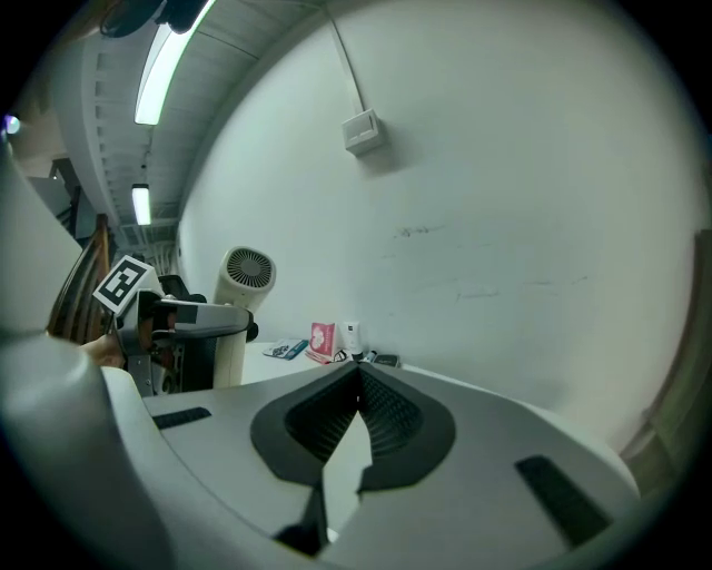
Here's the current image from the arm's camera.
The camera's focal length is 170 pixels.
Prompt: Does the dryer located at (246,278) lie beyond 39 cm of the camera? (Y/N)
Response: N

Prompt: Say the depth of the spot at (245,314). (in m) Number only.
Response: 0.161

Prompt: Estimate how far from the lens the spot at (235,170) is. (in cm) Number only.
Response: 67.9

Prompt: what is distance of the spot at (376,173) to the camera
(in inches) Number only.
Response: 13.9

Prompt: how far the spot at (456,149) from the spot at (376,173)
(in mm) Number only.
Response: 183

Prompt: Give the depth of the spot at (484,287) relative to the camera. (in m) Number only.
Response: 0.292

